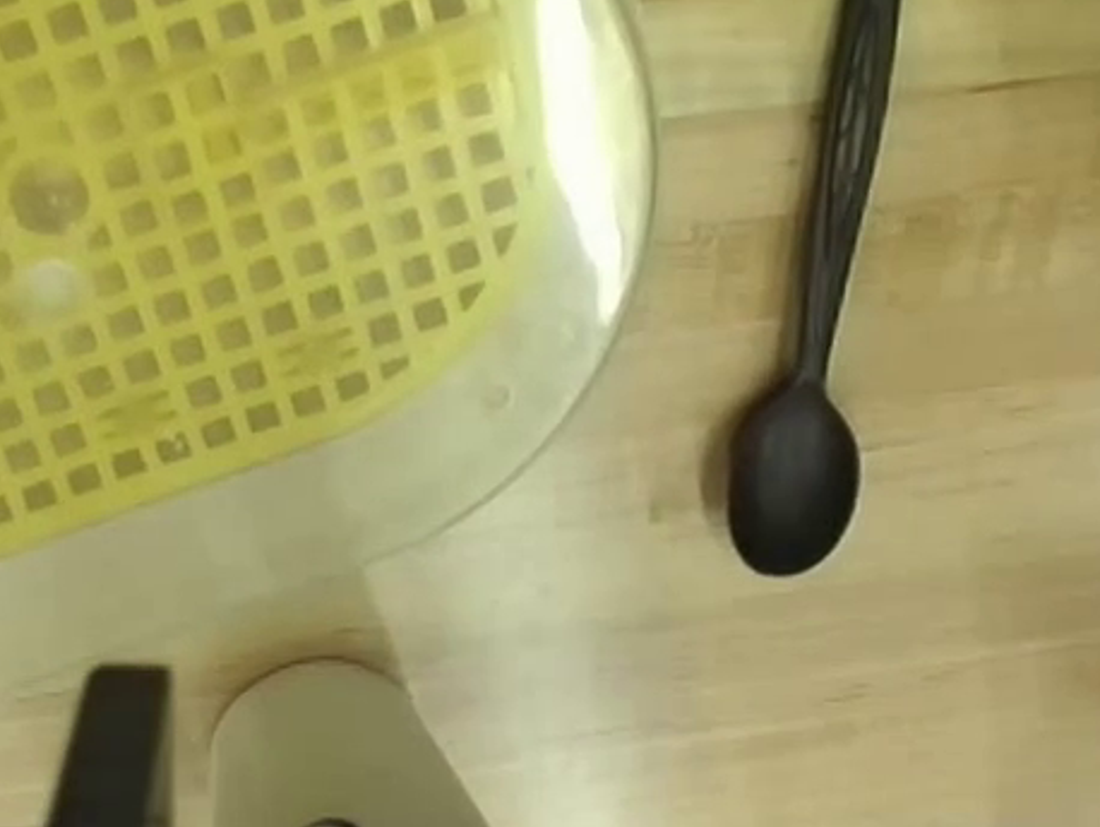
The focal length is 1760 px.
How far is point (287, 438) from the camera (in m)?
0.410
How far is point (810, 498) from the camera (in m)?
0.439
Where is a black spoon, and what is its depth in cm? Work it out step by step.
Pixel: (810, 342)
Edges: (783, 575), (834, 12)
Span in the image = sqrt((834 - 783)**2 + (575 - 12)**2) = 565 px
Actual span ~ 13.6 cm
Distance = focal length * actual span / span in the image = 1760 * 13.6 / 565 = 42.4 cm
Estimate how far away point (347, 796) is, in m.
0.388
